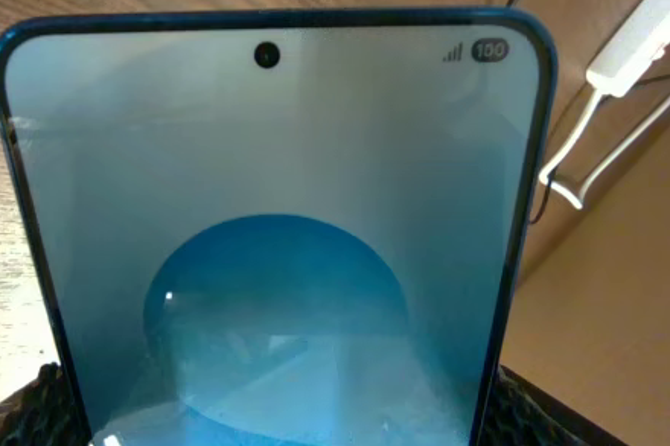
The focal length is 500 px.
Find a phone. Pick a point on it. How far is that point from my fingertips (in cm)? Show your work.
Where the fingertips would meet: pixel (279, 393), depth ≈ 9.5 cm
Phone: pixel (274, 159), depth ≈ 7.2 cm
Forward = object depth - fingertip depth = 7.2 - 9.5 = -2.3 cm
Right of the fingertips ≈ 0.0 cm
Down from the fingertips ≈ -4.2 cm
Total distance = √(forward² + right² + down²) = √((-2.3)² + 0.0² + (-4.2)²) = 4.8 cm
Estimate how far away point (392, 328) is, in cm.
8.3
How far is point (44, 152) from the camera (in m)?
0.072
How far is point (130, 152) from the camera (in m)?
0.072
